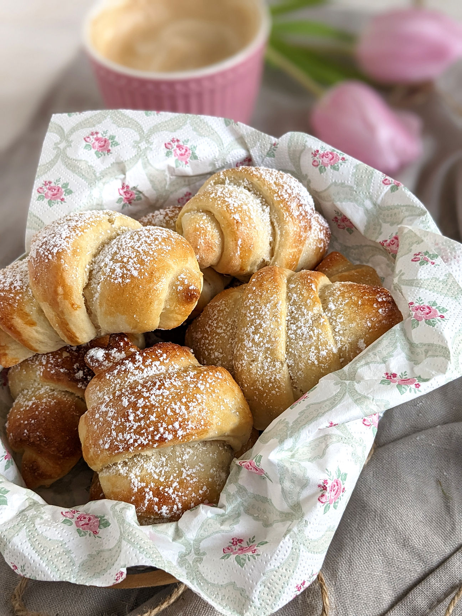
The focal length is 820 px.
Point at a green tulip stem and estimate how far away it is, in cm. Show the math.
Pixel: (294, 71)
Endpoints: (266, 49), (322, 94)
Apparent size = √((322 − 266)² + (94 − 49)²) = 72 px
Real size ≈ 4.3 cm
Depth = focal length × real size ÷ apparent size = 820 × 4.3 ÷ 72 = 49.0 cm
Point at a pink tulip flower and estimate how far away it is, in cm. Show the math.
Pixel: (366, 127)
Endpoints: (317, 101), (419, 154)
Apparent size = √((419 − 317)² + (154 − 101)²) = 115 px
Real size ≈ 6.2 cm
Depth = focal length × real size ÷ apparent size = 820 × 6.2 ÷ 115 = 44.2 cm
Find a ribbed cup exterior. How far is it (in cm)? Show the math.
Pixel: (186, 91)
Endpoints: (101, 91), (258, 88)
Apparent size = √((258 − 101)² + (91 − 88)²) = 157 px
Real size ≈ 7.9 cm
Depth = focal length × real size ÷ apparent size = 820 × 7.9 ÷ 157 = 41.3 cm
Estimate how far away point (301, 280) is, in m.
0.295
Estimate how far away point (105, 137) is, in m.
0.327
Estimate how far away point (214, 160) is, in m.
0.331
